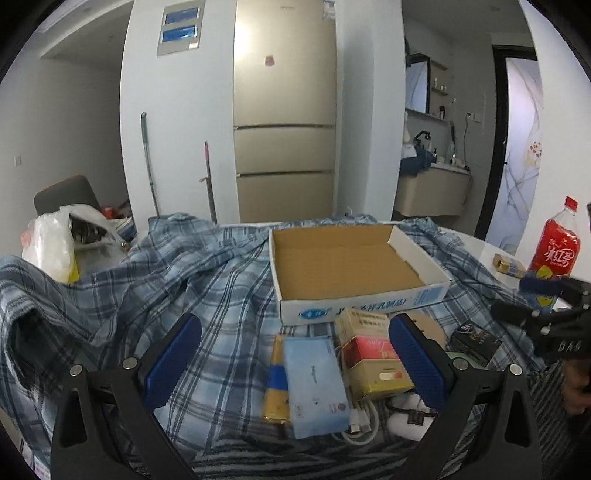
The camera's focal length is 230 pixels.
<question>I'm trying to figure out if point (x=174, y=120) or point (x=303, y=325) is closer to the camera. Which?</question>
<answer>Point (x=303, y=325).</answer>
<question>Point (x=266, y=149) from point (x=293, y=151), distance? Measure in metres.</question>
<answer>0.139 m.</answer>
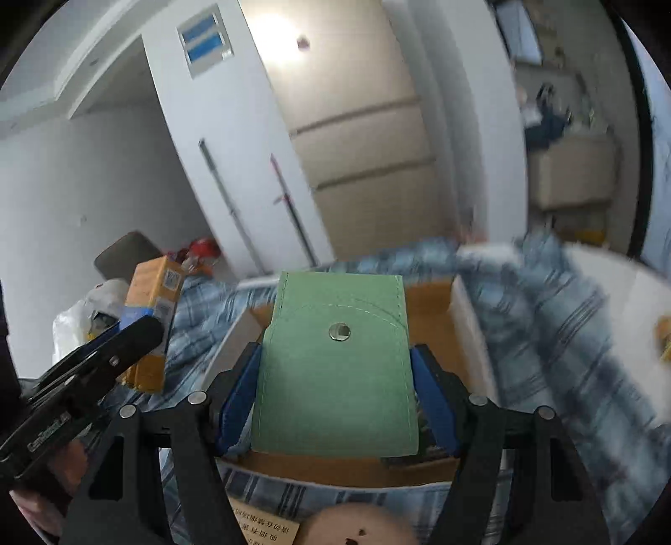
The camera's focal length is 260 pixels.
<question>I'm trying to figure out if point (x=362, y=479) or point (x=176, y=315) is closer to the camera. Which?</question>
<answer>Point (x=362, y=479).</answer>
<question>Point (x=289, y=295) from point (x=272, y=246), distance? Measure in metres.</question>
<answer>1.702 m.</answer>
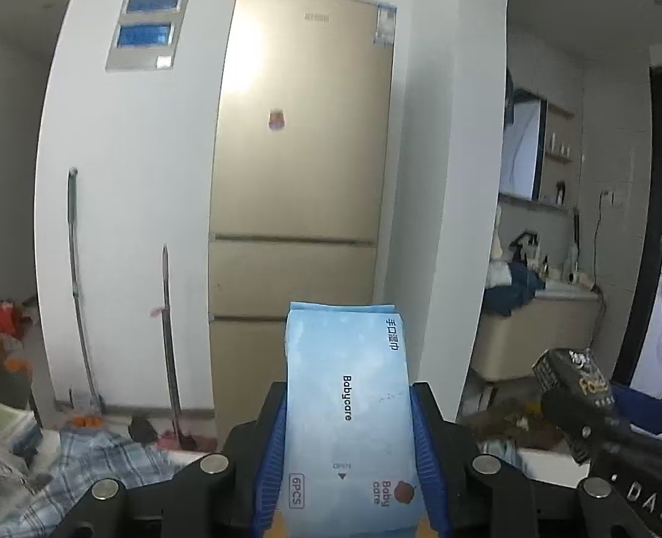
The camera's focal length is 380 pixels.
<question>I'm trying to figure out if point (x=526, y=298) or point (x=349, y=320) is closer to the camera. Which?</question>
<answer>Point (x=349, y=320).</answer>
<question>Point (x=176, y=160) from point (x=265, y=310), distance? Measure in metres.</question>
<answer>0.795 m.</answer>
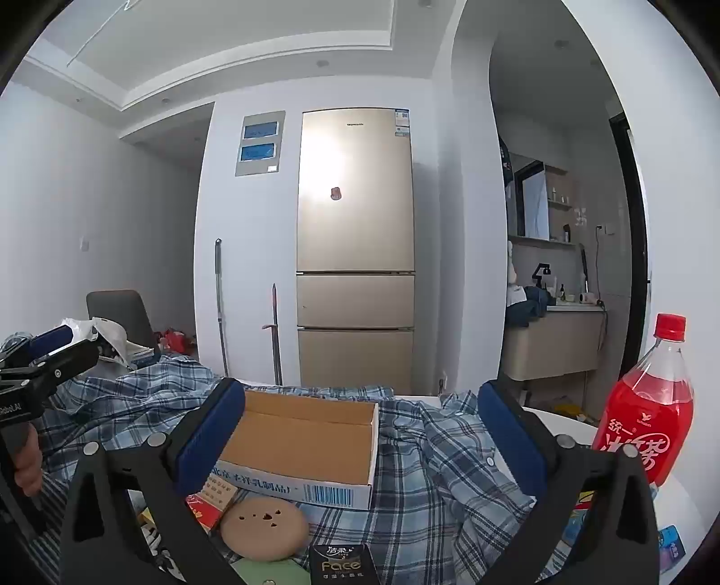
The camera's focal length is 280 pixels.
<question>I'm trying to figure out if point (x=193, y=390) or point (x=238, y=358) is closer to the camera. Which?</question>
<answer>Point (x=193, y=390).</answer>
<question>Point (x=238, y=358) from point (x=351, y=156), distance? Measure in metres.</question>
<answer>1.476 m.</answer>
